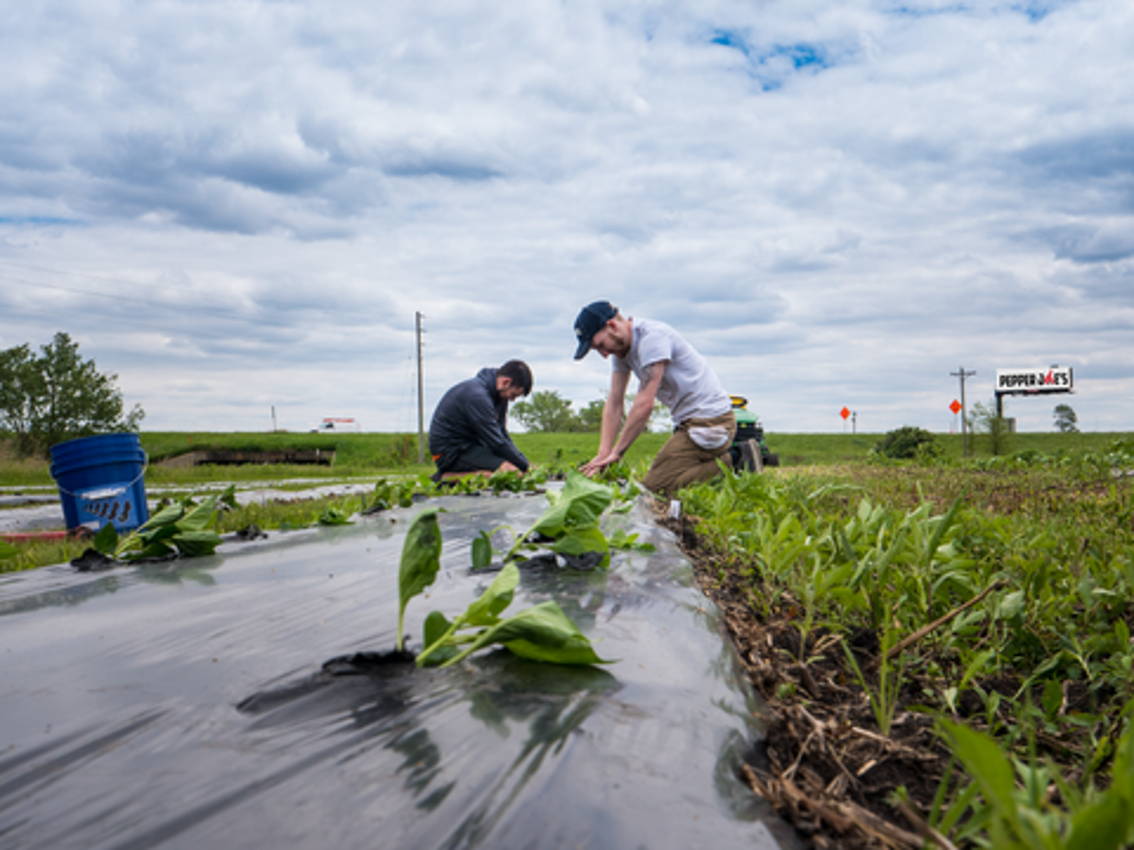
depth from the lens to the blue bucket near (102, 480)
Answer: 295.0 centimeters
